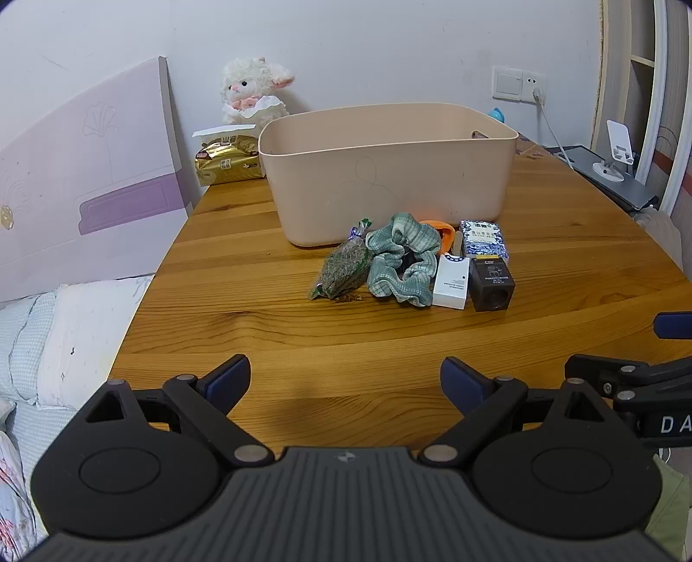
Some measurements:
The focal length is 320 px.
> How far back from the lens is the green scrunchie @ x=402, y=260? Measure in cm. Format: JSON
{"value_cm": 31.5}
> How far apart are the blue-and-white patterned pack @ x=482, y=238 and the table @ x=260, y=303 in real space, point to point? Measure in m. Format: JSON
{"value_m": 0.244}
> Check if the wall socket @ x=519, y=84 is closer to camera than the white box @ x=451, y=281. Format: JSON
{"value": false}
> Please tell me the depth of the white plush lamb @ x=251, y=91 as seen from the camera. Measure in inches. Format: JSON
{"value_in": 21.8}
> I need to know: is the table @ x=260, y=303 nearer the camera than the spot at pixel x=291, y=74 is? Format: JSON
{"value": true}
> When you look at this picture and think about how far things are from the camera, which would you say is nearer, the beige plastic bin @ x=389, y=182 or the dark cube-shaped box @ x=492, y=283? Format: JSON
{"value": "dark cube-shaped box"}
